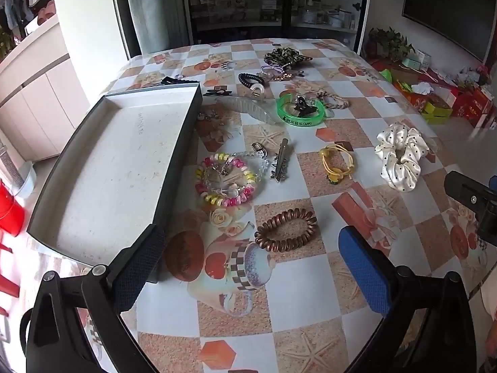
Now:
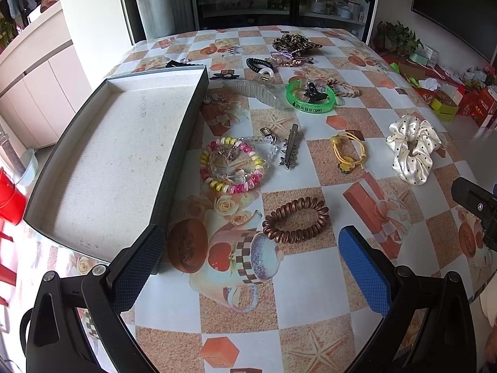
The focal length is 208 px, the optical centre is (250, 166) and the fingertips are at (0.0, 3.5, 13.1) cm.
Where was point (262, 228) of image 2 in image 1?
[254, 239]
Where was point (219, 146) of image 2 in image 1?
[213, 161]
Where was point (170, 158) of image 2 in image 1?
[167, 173]
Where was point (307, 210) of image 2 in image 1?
[297, 220]
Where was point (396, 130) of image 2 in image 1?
[383, 139]
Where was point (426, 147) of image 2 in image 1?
[414, 155]
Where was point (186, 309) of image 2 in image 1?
[184, 314]
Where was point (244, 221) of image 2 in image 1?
[238, 232]
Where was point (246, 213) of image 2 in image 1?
[239, 224]
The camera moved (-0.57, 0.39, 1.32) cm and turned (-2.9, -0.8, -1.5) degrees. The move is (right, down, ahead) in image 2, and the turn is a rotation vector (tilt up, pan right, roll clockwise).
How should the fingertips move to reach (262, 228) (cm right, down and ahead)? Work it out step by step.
Match in image 1: (254, 239)
Lens distortion: small
Corrected for the turn = (254, 239) rotated by (2.9, 0.8, 1.5) degrees = (255, 228)
Disparity in x = 255 − 262 = -7 px, too small to triangulate
Estimated depth ≈ 17.5 cm
Right of the camera ≈ 1.1 cm
Down from the camera ≈ 5.5 cm
From the fingertips = (right, down, depth) − fingertips = (1.1, 5.5, 17.5) − (0.0, 3.5, 13.1) = (1.1, 2.0, 4.4) cm
If I closed now, would that point be between the fingertips? no
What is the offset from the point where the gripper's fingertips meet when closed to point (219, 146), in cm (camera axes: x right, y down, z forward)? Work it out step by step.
Match in image 1: (213, 161)
Lens distortion: small
Corrected for the turn = (213, 161) rotated by (2.9, 0.8, 1.5) degrees = (216, 150)
Disparity in y = 150 − 146 = 4 px, too small to triangulate
Estimated depth ≈ 23.4 cm
Right of the camera = (x − centre x) × depth / focal length = (219 − 250) × 23.4 / 208 = -3.5 cm
Down from the camera = (y − centre y) × depth / focal length = (146 − 166) × 23.4 / 208 = -2.2 cm
From the fingertips = (right, down, depth) − fingertips = (-3.5, -2.2, 23.4) − (0.0, 3.5, 13.1) = (-3.5, -5.7, 10.3) cm
If I closed now, would that point be between the fingertips? no
